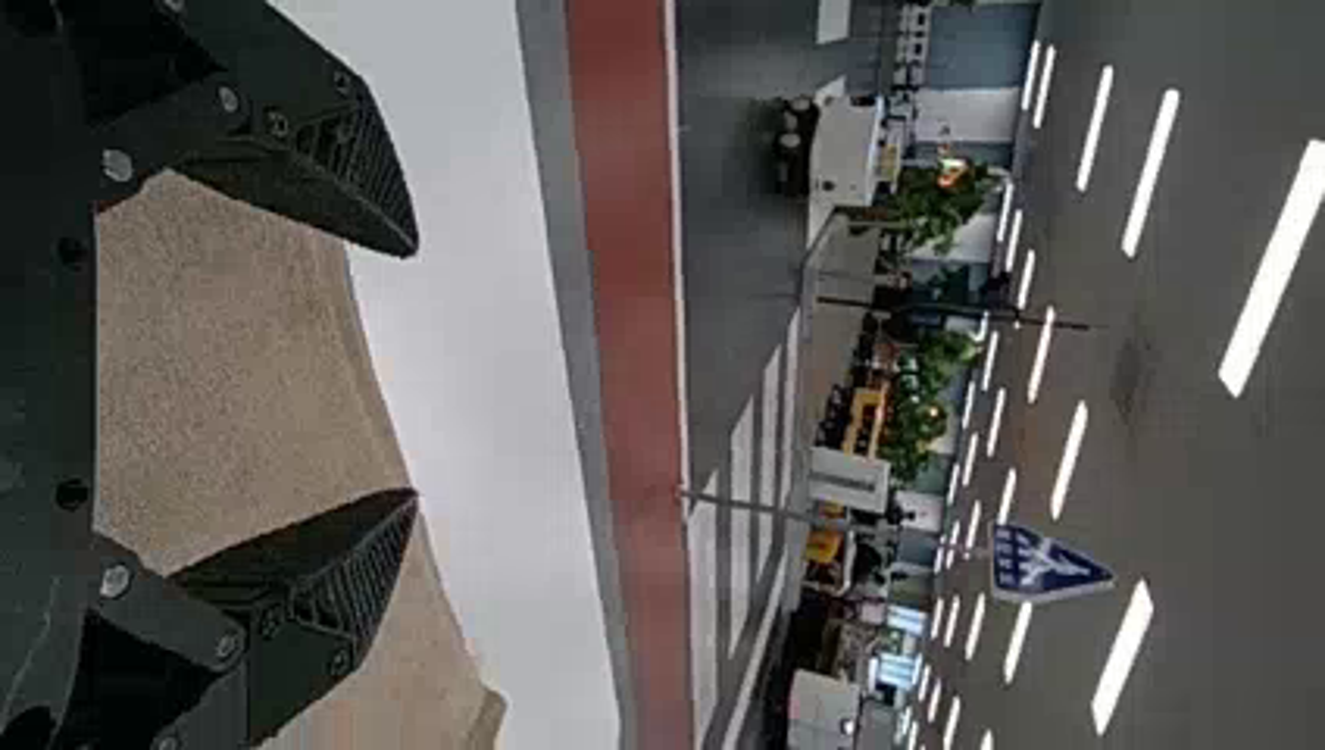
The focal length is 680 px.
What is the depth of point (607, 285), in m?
2.490
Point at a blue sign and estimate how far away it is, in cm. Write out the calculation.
Location: (1042, 570)
Edges: (992, 564), (1098, 564)
Size in pixels = 1098 - 992 = 106 px
Actual size ≈ 45.1 cm
Distance from the camera = focal length × actual size / size in pixels = 680 × 45.1 / 106 = 289.3 cm
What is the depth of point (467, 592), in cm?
45.0
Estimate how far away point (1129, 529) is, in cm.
482.6
